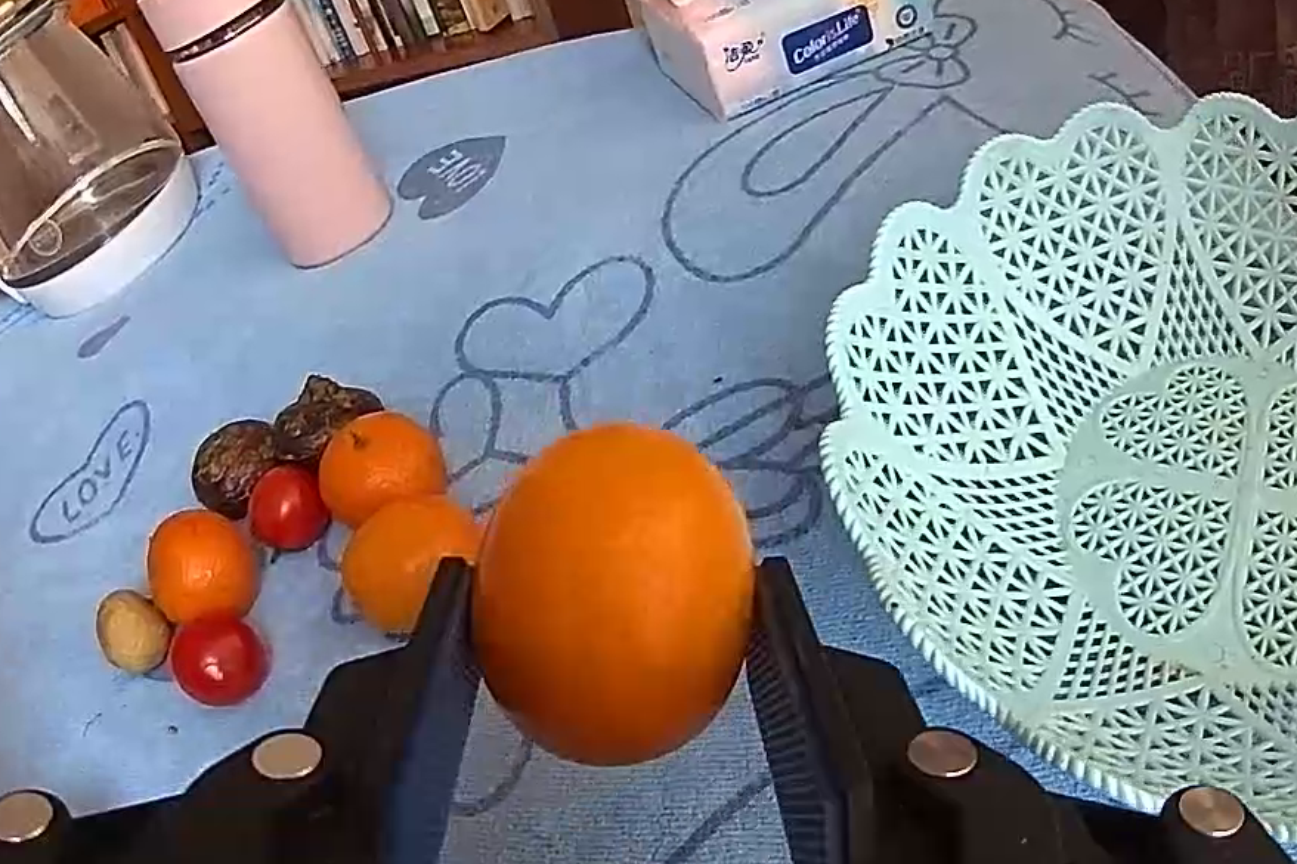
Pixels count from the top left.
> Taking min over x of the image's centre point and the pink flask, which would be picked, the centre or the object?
The object.
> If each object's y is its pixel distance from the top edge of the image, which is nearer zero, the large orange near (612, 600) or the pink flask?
The pink flask.
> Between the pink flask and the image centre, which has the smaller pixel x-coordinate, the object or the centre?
The object.
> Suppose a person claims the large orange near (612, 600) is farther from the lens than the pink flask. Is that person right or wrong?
Wrong.
